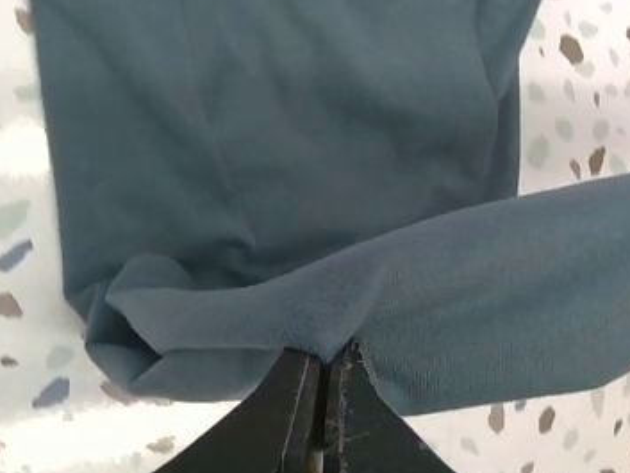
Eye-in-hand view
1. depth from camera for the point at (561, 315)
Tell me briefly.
Roughly 17.0 cm.
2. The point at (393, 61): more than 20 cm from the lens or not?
yes
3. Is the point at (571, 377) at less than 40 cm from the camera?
yes
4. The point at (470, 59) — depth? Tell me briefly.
37.3 cm from the camera.
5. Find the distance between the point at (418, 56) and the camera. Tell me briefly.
Somewhere near 36.0 cm.
